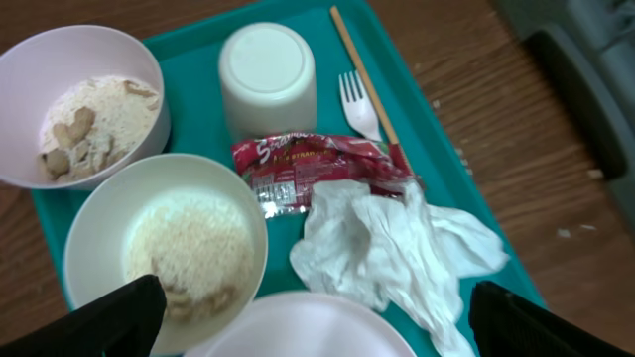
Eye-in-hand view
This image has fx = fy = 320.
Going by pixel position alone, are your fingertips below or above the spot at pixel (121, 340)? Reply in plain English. In the photo, the fingertips are above the spot at pixel (121, 340).
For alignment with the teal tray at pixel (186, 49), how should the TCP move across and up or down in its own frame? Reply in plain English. The in-plane displacement from the gripper axis to the teal tray at pixel (186, 49) amounts to 4.5 inches left and 2.0 inches up.
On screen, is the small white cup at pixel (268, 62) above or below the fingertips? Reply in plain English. In the camera image, the small white cup at pixel (268, 62) is above the fingertips.
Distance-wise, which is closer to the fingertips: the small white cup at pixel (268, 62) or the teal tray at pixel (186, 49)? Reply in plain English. Among the small white cup at pixel (268, 62) and the teal tray, the end effector's fingertips are closer to the small white cup.
